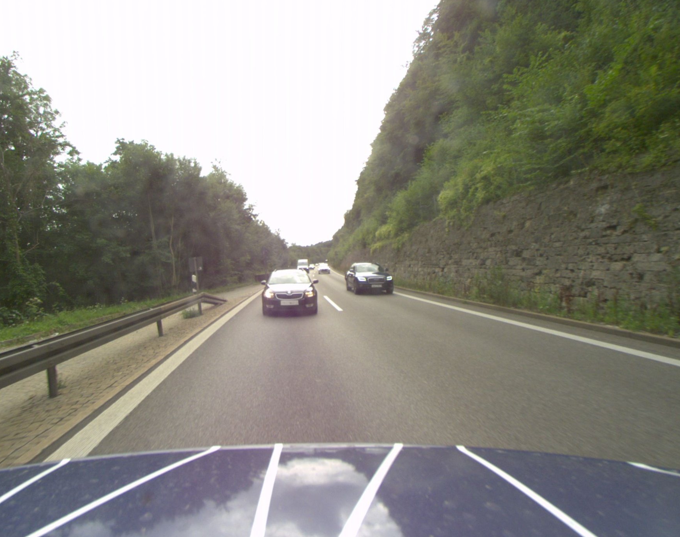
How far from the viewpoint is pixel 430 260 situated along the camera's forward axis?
67.6 feet

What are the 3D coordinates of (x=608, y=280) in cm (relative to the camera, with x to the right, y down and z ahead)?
(612, 28, 957)

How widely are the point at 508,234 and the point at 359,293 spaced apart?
7845 mm

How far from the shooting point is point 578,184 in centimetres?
1108

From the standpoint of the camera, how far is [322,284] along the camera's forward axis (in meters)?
27.0

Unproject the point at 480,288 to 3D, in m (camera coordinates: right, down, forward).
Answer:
(4.81, 0.72, 13.80)

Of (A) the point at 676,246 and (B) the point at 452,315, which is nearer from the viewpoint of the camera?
(A) the point at 676,246

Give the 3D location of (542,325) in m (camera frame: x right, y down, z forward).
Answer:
(4.76, 1.39, 9.64)

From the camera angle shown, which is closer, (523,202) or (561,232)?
(561,232)

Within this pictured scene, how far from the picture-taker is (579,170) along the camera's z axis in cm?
1164

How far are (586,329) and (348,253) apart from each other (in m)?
59.0

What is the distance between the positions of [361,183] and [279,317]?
69.0 metres

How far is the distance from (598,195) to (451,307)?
17.0ft

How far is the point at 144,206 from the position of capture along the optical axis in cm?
2439

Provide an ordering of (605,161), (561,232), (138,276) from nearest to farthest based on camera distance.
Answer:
(605,161)
(561,232)
(138,276)

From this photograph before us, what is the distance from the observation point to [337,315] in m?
11.7

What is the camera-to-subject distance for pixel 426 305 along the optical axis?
1387cm

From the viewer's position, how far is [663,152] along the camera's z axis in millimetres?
8926

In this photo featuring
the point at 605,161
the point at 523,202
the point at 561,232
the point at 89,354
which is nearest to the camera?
the point at 89,354

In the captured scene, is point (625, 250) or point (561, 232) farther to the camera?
point (561, 232)

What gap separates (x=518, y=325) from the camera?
971cm

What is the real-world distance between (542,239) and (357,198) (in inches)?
2636

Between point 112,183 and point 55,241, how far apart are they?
510cm
